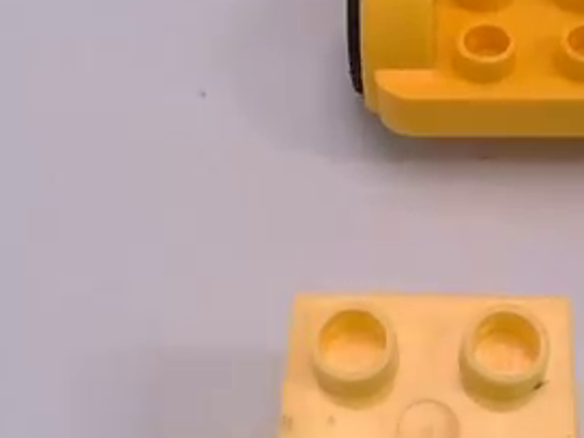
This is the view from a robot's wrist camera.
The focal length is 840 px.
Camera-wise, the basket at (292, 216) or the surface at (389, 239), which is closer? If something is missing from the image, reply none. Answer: none
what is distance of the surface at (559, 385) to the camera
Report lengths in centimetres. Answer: ~8.9 centimetres
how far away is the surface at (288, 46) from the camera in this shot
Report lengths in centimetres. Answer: ~16.6 centimetres
